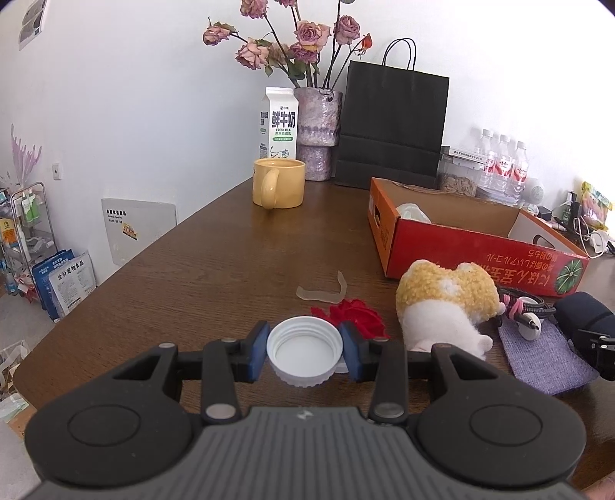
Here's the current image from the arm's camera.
- Please report the distance between the lens and the point at column 311, row 263. Use cm.
= 33.8
- Next: the brown table located at column 192, row 277 or the yellow-and-white plush toy located at column 442, row 304, which is closer to the camera?
= yellow-and-white plush toy
- Depth to the point at column 143, row 317, please. Use cm.
= 22.7
- Tell me how far it is between the point at column 320, row 432 and the yellow-and-white plush toy located at column 442, row 304. Use cm.
= 17.5
